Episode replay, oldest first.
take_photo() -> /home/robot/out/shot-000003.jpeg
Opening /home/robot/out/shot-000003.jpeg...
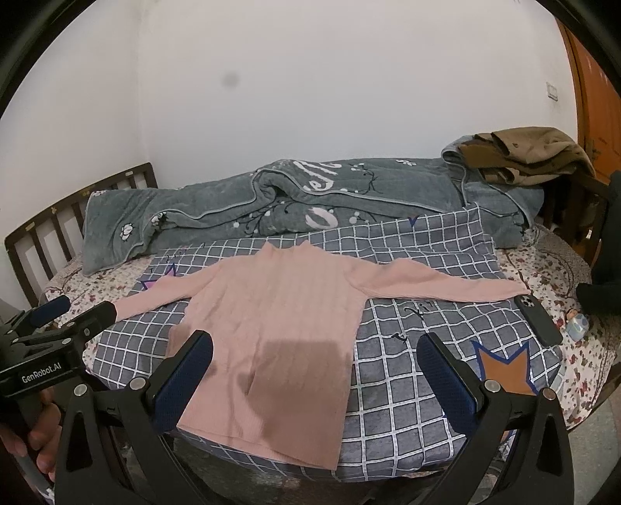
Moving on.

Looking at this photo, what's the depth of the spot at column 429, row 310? 38.9 cm.
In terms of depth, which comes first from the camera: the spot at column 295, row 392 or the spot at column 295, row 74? The spot at column 295, row 392.
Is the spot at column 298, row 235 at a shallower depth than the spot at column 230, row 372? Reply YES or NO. NO.
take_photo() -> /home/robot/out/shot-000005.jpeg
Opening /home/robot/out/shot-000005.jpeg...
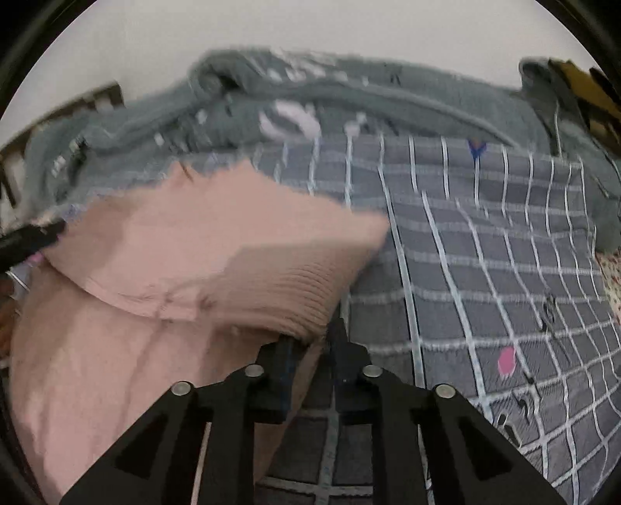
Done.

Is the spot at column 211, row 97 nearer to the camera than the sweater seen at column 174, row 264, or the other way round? The sweater seen at column 174, row 264.
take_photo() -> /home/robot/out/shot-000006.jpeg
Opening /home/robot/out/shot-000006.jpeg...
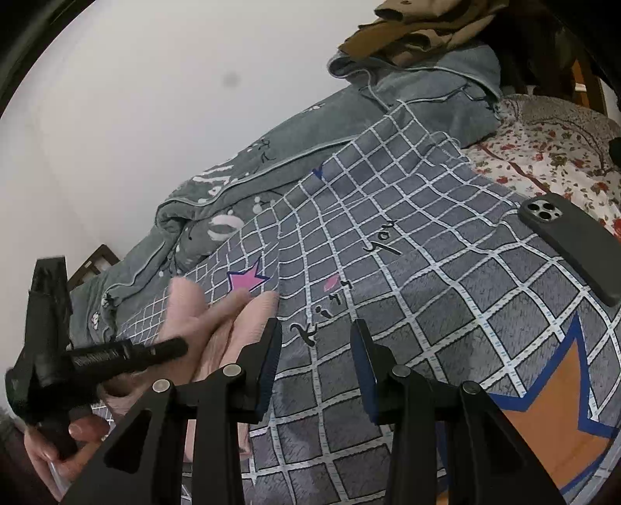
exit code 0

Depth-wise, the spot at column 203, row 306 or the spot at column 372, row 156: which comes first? The spot at column 203, row 306.
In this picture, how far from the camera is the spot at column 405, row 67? 32.7 cm.
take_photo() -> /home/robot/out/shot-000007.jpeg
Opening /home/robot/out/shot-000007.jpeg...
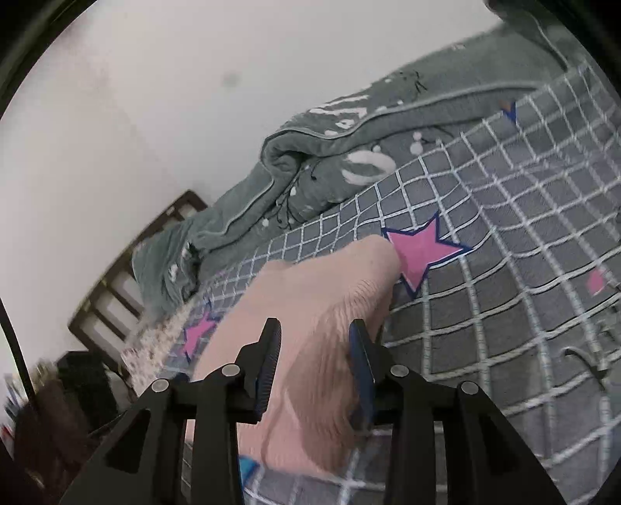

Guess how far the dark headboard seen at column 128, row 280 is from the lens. 85.5 cm.
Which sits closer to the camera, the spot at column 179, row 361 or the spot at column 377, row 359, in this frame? The spot at column 377, row 359.
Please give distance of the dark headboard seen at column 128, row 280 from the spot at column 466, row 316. 120.2 cm.
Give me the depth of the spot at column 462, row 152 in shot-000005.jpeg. 23.1 cm.
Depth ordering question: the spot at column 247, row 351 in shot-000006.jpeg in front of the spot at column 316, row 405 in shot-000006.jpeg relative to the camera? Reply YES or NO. YES.
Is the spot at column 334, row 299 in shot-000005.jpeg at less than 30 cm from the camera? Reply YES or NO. YES.
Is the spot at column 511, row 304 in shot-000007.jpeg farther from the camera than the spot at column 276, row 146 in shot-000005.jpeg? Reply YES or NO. NO.
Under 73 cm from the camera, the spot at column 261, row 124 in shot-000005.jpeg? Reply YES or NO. YES.
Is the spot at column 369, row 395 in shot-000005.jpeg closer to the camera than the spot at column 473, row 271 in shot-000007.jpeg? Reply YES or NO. YES.
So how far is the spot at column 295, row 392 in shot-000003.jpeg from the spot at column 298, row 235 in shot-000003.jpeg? 47.7 cm.
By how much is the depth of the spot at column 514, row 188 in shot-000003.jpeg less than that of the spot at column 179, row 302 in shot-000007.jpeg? 26.2 cm.
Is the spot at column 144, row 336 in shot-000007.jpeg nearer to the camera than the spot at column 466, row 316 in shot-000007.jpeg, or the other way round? The spot at column 466, row 316 in shot-000007.jpeg.
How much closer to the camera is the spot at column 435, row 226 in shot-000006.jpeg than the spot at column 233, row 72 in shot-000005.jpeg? 4.5 cm.
